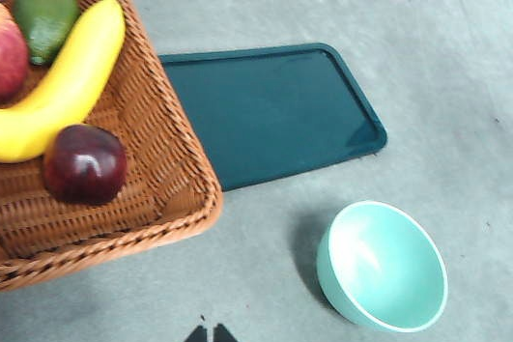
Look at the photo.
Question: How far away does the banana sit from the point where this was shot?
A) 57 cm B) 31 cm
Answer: B) 31 cm

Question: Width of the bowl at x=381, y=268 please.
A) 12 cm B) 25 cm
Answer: A) 12 cm

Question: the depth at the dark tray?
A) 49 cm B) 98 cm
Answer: A) 49 cm

